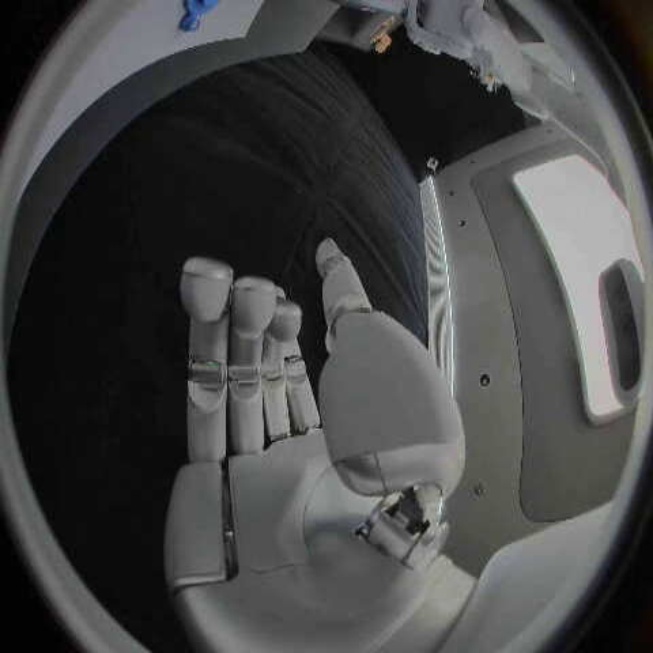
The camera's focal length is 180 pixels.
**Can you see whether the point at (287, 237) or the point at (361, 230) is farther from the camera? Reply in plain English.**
Out of the point at (287, 237) and the point at (361, 230), the one further from the camera is the point at (361, 230).

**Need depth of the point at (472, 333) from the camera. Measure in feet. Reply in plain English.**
Along the camera's viewing axis, the point at (472, 333) is 4.4ft out.

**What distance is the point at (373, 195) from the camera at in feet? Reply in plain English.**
The point at (373, 195) appears at a camera distance of 4.0ft.

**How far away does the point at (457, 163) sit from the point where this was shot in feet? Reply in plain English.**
In camera coordinates, the point at (457, 163) has a depth of 5.8ft.

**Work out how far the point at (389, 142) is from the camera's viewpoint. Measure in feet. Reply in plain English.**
The camera's distance to the point at (389, 142) comes out to 6.0ft.

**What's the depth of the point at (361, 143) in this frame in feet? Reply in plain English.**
The estimated depth of the point at (361, 143) from the camera is 4.1ft.

